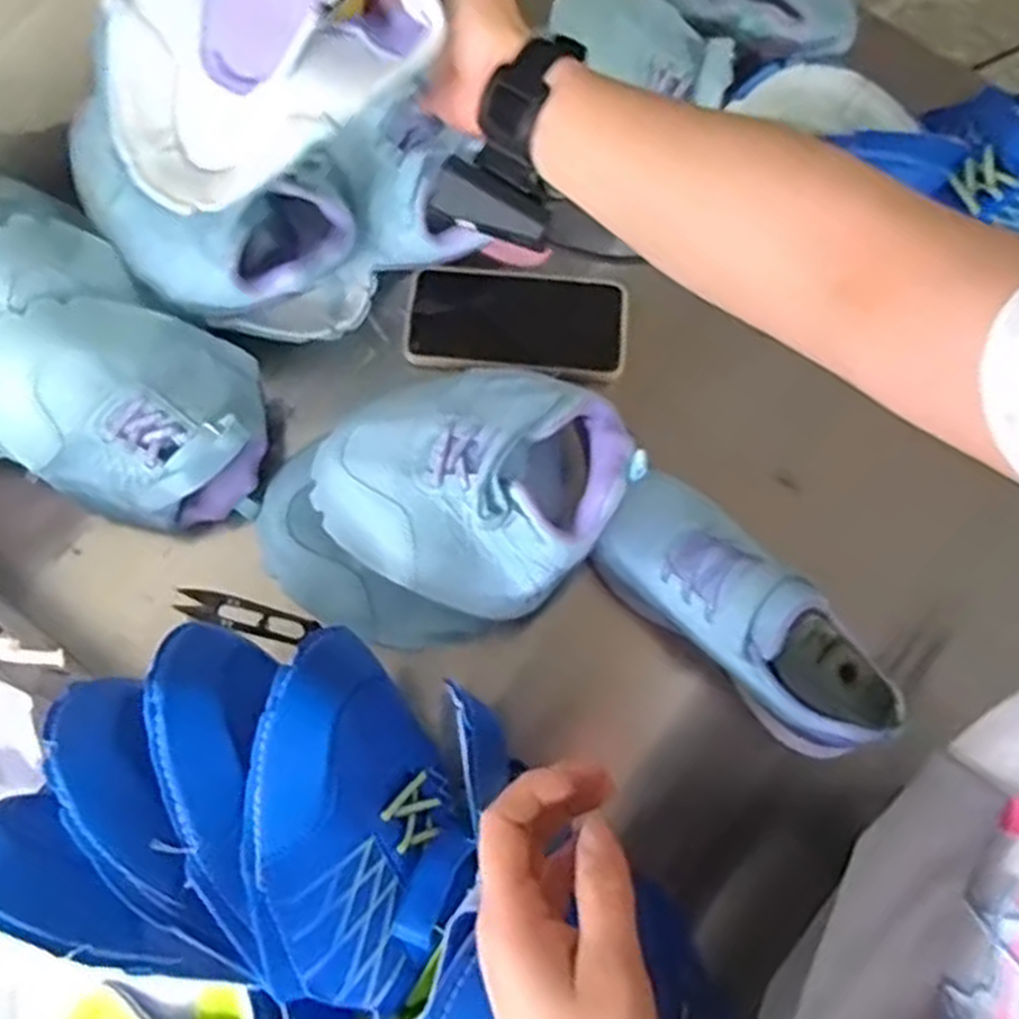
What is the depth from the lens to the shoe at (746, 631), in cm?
53.8
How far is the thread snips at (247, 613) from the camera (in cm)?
59.5
